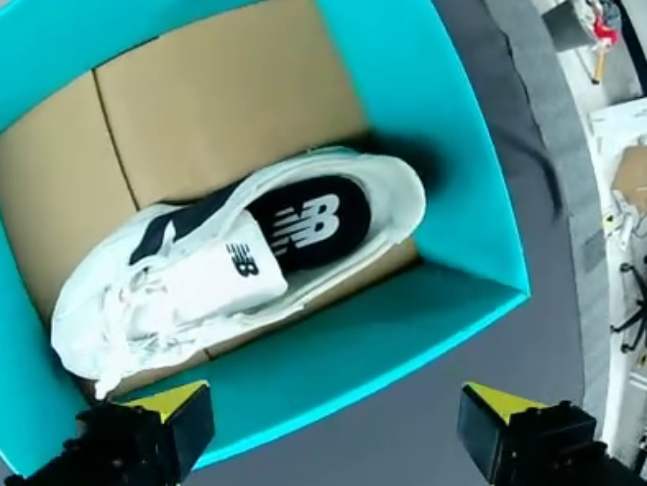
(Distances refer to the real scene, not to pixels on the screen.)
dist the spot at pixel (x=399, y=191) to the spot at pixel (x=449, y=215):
0.071 meters.
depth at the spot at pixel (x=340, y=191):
0.241 meters.
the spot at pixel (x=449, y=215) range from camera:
0.237 meters.
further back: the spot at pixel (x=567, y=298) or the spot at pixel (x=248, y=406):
The spot at pixel (x=567, y=298).
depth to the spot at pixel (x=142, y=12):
0.192 meters.
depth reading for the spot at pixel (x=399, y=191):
0.186 meters.
